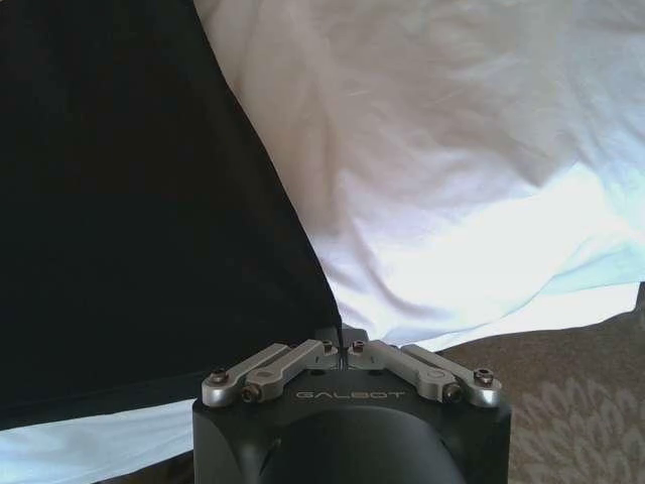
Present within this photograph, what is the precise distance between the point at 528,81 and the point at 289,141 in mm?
207

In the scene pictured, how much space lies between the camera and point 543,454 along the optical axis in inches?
27.25

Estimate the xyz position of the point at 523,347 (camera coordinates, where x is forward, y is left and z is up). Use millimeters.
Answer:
(775, -408, -204)

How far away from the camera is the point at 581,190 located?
0.293m

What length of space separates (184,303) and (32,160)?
0.152 metres

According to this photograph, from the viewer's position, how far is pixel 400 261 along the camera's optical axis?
0.296 m

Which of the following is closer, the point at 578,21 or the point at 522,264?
the point at 522,264

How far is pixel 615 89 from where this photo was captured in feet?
1.049

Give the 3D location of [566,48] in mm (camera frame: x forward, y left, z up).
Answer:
(339, -217, 170)

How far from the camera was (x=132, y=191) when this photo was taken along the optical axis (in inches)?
10.79

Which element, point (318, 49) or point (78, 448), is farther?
point (318, 49)

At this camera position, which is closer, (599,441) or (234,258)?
(234,258)

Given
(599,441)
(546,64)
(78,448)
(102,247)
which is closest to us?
(102,247)

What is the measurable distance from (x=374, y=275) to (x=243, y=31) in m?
0.264

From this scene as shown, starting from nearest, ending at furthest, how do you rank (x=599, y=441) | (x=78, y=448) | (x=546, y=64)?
(x=78, y=448)
(x=546, y=64)
(x=599, y=441)

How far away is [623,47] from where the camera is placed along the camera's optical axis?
336 mm

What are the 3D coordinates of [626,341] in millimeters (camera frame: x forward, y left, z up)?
(763, -604, -189)

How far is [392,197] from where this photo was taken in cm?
29.5

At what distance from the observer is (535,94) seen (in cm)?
32.2

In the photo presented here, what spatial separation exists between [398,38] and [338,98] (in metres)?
0.093

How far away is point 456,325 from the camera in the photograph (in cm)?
32.8

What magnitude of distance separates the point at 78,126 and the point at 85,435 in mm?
231

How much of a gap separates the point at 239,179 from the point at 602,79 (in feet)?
1.010
